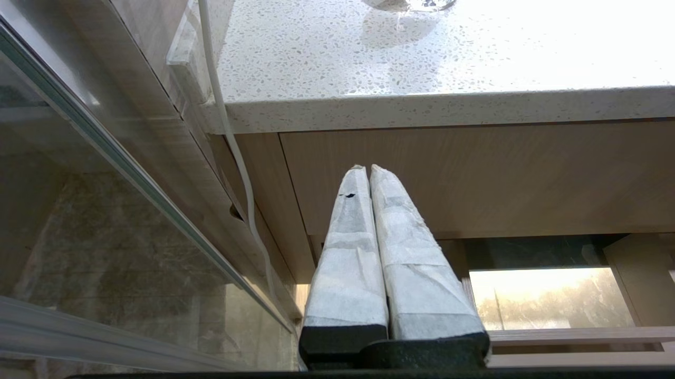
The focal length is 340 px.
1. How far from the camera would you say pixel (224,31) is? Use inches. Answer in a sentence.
In camera coordinates, pixel (224,31) has a depth of 11.9 inches.
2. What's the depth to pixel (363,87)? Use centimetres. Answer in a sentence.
In this image, the depth of pixel (363,87) is roughly 27.7 centimetres.
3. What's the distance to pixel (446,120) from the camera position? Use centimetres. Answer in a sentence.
From the lens, pixel (446,120) is about 31.3 centimetres away.
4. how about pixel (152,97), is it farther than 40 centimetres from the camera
Nope
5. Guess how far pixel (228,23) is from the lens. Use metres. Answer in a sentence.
Pixel (228,23) sits 0.312 metres from the camera.
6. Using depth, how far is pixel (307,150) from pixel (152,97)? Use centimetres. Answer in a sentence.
The estimated distance from pixel (152,97) to pixel (307,150) is 16.3 centimetres.
